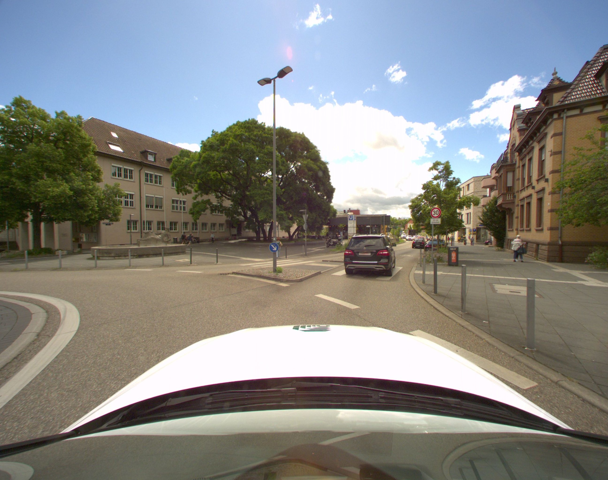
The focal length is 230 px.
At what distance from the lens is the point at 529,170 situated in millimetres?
18090

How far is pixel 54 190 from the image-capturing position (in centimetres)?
1645

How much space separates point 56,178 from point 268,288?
2222 centimetres

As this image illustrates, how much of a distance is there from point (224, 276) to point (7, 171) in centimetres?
2098

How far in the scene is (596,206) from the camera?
34.1 ft

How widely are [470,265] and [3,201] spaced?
1213 inches

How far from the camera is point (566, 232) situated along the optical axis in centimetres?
1343

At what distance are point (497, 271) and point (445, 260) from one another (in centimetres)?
411

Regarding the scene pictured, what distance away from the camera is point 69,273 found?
10.8 metres

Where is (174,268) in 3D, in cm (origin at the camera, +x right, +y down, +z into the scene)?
(-726, 160, 1237)

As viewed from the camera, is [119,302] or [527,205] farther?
[527,205]

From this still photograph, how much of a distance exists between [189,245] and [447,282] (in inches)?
1238

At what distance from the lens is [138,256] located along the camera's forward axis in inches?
621

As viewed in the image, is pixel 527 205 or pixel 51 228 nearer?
pixel 527 205

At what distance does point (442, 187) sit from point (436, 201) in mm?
1662

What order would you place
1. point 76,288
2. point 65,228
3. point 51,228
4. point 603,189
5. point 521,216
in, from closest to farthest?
1. point 76,288
2. point 603,189
3. point 521,216
4. point 65,228
5. point 51,228

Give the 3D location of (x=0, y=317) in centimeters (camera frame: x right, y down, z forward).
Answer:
(-600, 152, 444)

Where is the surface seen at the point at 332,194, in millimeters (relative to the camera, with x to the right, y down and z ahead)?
(3381, -6161, 32466)

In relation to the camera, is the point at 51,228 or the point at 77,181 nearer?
the point at 77,181

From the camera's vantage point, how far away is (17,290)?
22.6 feet

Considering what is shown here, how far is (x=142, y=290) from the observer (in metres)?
6.92

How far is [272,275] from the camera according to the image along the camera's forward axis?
928cm

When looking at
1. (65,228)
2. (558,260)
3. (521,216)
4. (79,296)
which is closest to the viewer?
(79,296)
